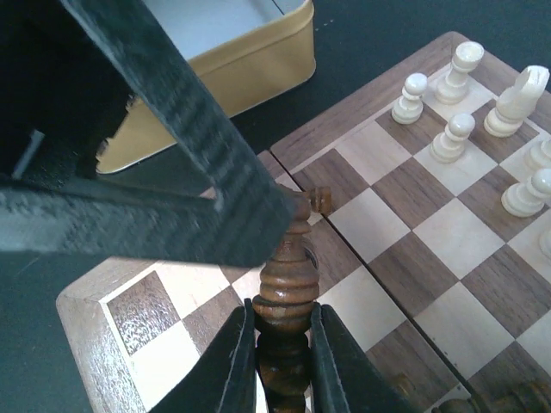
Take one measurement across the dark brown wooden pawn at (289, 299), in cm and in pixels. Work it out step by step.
Actual size ≈ 1.5 cm
Edges: (257, 295), (313, 302)
Size in the image = √((313 - 257)² + (302 - 295)²) = 56 px
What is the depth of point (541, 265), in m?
0.150
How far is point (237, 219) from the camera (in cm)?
6.6
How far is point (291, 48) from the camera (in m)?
0.209
